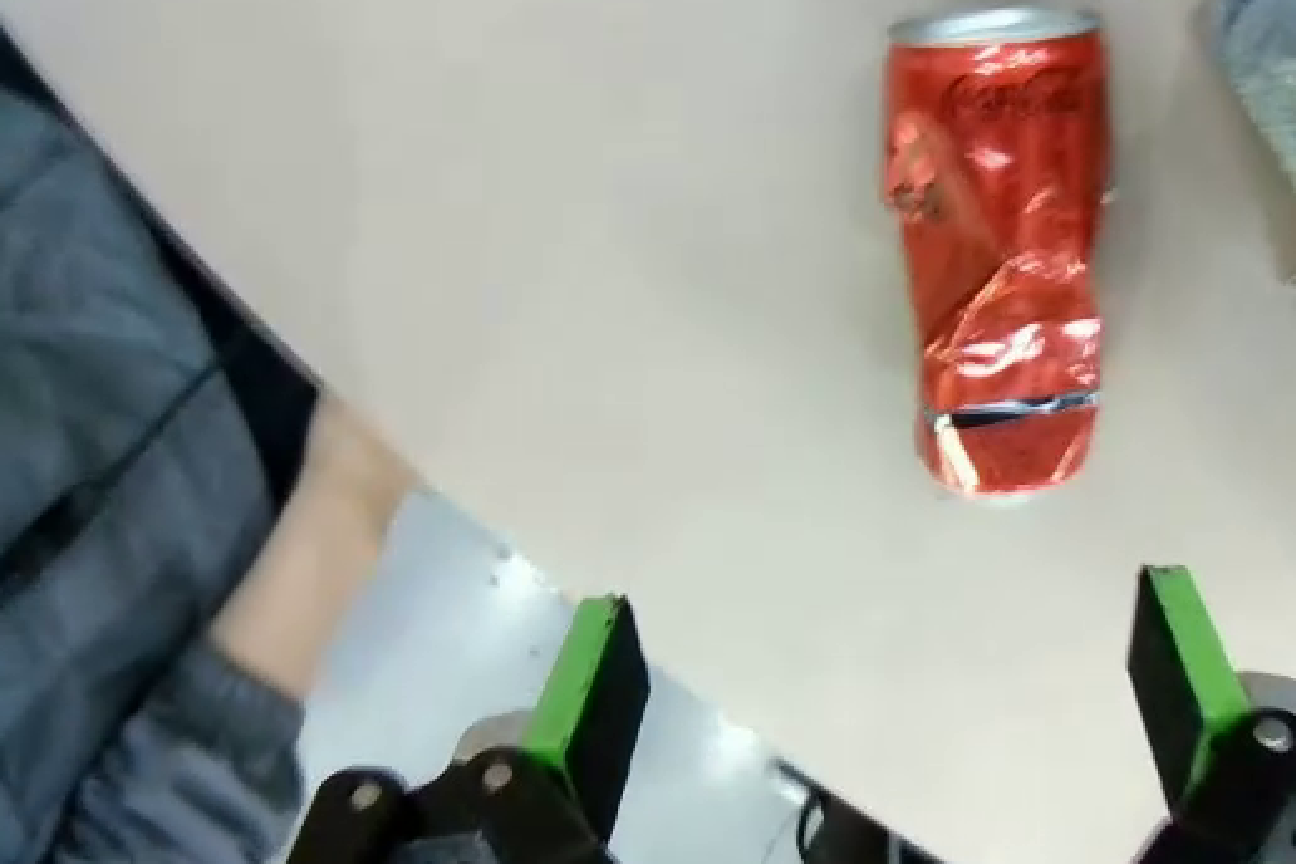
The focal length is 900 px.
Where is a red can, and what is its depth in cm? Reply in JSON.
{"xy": [1000, 244], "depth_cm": 19.9}
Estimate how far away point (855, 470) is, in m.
0.302
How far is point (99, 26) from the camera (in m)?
0.259
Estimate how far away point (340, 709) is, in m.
2.279
